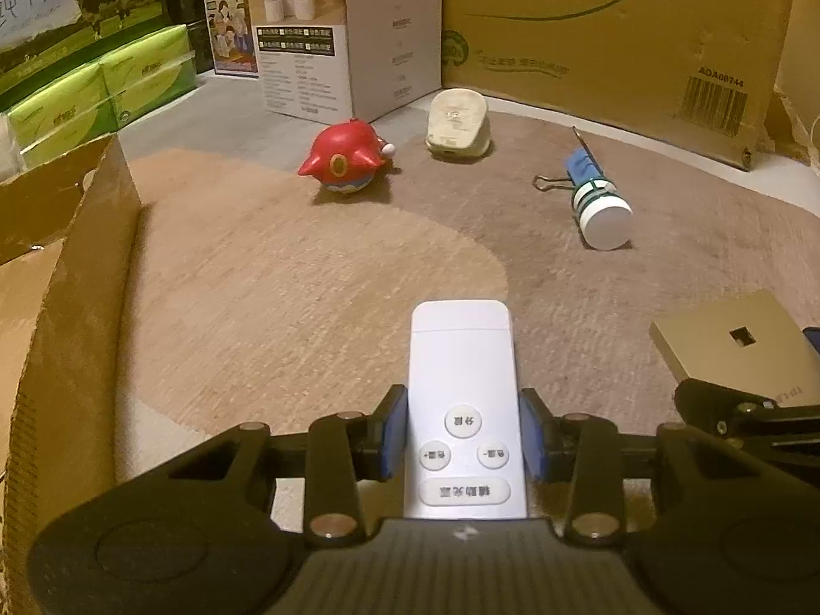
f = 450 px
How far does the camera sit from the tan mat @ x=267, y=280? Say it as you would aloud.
Twenty-two centimetres

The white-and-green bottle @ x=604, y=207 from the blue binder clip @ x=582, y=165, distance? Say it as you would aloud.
Seven centimetres

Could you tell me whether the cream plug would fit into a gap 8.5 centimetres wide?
Yes

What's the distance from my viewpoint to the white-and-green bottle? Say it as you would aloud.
Twenty-three centimetres

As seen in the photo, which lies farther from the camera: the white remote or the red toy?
The red toy

